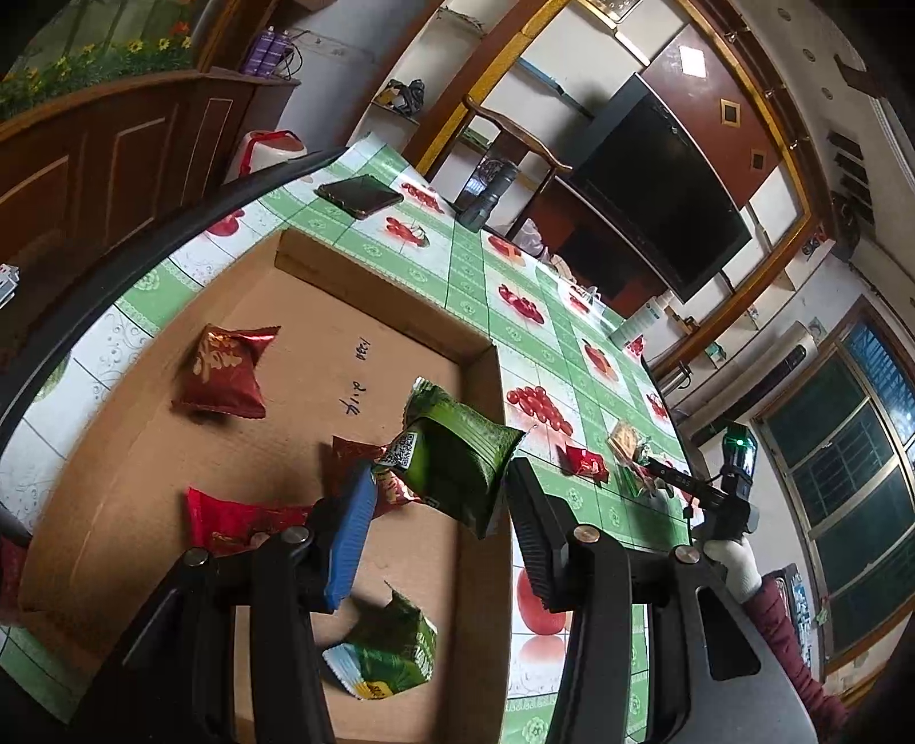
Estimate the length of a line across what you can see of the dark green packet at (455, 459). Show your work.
Actual span ≈ 3.9 cm
Opposite edges: (402, 431), (501, 484)
Span in the image = √((501 - 402)² + (484 - 431)²) = 112 px
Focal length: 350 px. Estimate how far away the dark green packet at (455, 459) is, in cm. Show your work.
Distance = focal length · actual span / span in the image = 350 · 3.9 / 112 = 12.2 cm
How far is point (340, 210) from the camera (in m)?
0.39
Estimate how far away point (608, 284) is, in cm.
187.9
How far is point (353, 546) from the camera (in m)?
0.08
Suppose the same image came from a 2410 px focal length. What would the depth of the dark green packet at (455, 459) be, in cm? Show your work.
Distance = focal length · actual span / span in the image = 2410 · 3.9 / 112 = 83.9 cm
